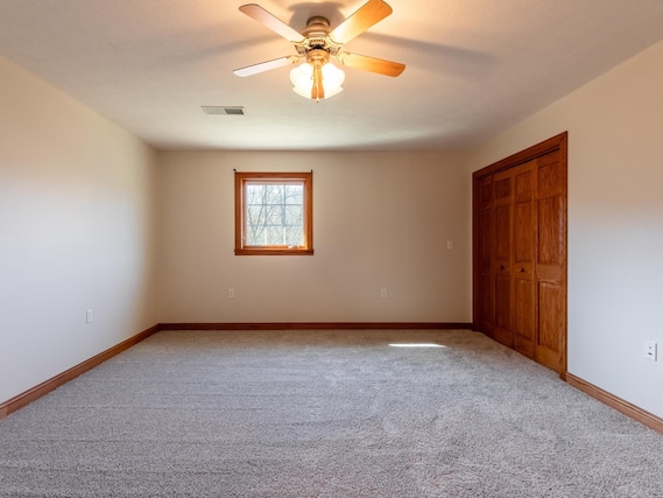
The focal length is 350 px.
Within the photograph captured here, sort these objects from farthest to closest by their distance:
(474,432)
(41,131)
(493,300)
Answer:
(493,300) → (41,131) → (474,432)

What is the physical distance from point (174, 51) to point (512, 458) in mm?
3029

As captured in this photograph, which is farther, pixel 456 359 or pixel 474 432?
pixel 456 359

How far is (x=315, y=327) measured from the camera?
15.2 feet

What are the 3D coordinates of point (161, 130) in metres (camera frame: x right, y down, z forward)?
(-1.82, -1.27, 3.71)

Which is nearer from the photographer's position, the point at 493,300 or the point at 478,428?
the point at 478,428

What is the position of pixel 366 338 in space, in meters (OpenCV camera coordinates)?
(0.41, 1.07, 4.24)

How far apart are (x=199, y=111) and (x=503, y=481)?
3417 mm

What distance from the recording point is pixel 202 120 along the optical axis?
11.2 ft

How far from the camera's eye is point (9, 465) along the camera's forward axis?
1694 millimetres

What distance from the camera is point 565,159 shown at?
9.80 ft

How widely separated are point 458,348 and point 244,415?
2.50m

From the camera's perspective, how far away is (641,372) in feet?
7.63

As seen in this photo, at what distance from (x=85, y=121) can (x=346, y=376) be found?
3184mm

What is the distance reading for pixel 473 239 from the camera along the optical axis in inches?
183

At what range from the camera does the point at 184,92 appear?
9.15 feet

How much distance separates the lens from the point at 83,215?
3047 millimetres

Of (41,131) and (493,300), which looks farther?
(493,300)

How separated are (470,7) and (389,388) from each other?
2.49 m

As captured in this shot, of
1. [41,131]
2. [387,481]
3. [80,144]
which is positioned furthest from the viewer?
[80,144]

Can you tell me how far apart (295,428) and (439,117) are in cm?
295

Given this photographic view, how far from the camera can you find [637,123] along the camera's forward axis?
2.36 m

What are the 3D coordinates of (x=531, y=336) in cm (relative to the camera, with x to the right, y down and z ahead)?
(194, 85, 352)
